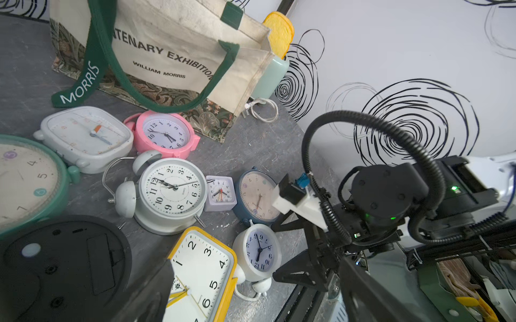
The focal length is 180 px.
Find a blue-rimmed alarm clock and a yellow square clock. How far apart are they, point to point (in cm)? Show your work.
Blue-rimmed alarm clock: pixel (255, 186), depth ≈ 41.3 cm
Yellow square clock: pixel (203, 259), depth ≈ 27.5 cm
Offset across the image ≈ 11.9 cm
Depth offset = 41.3 − 27.5 = 13.8 cm
Total distance = √(offset across the image² + depth offset²) = √(11.9² + 13.8²) = 18.2 cm
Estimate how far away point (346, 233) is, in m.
0.24
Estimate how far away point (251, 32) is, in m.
0.39
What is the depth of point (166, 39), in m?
0.26
